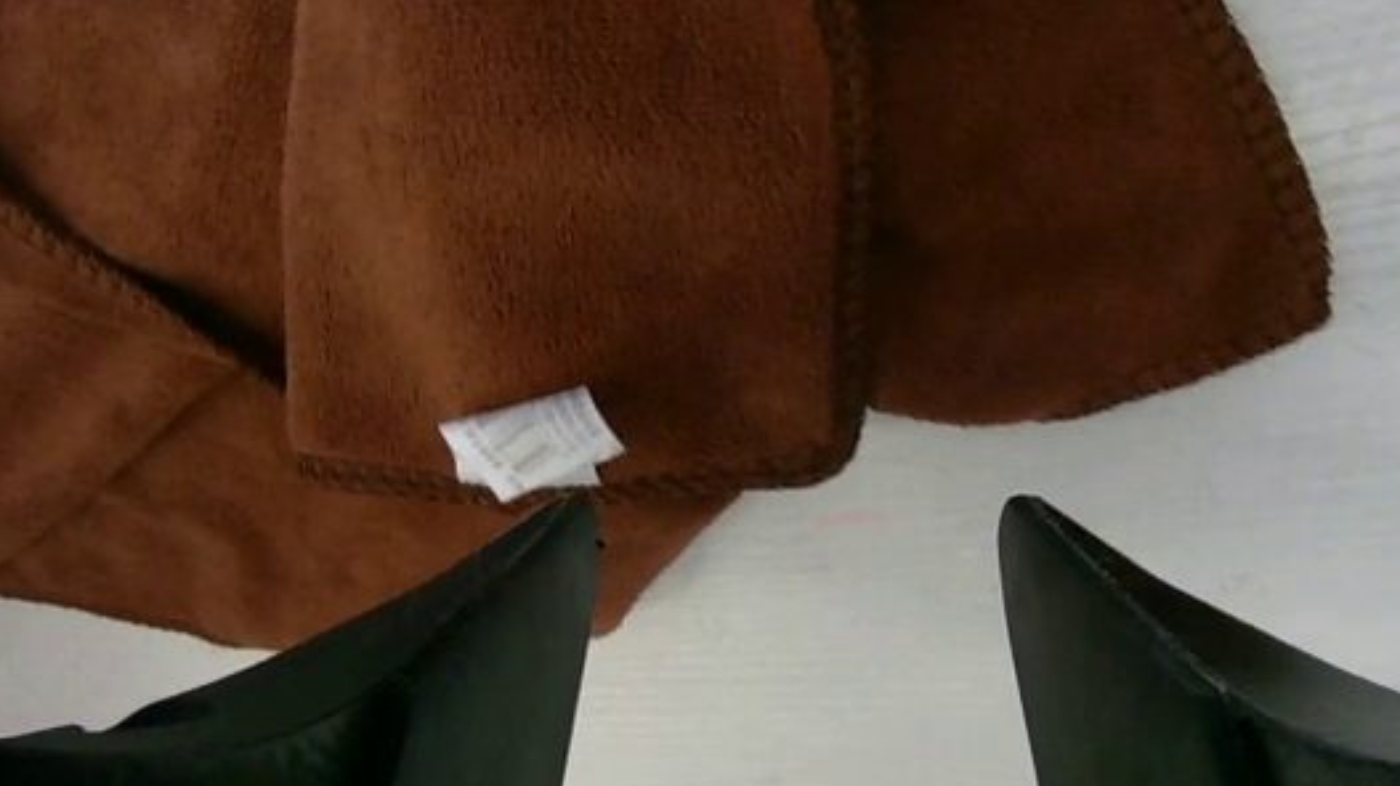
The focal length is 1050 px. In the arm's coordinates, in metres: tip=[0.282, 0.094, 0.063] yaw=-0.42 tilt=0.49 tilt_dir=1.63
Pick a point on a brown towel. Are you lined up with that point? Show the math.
Brown towel: pixel (553, 118)
Spot straight below the gripper: (846, 416)
Offset right in the image ~ -0.039 m
Offset up in the image ~ 0.051 m
Image right, in the arm's axes = (cos(yaw), sin(yaw)) = (cos(-0.42), sin(-0.42)) = (0.913, -0.408)
Image up, in the arm's axes = (-sin(yaw), cos(yaw)) = (0.408, 0.913)
Move = offset right * image right + offset up * image up = -0.039 * (0.913, -0.408) + 0.051 * (0.408, 0.913) = (-0.015, 0.062) m
Goal = tip + move = (0.282, 0.094) + (-0.015, 0.062) = (0.267, 0.156) m
Distance to move = sqrt((-0.015)**2 + 0.062**2) = 0.064 m
Lined up (within 0.02 m)? 0.064 >= 0.02, so no
